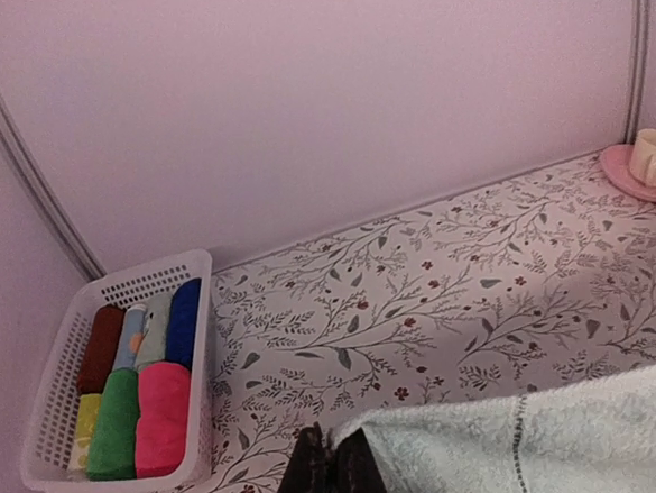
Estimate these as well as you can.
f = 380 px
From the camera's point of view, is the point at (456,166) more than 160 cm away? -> No.
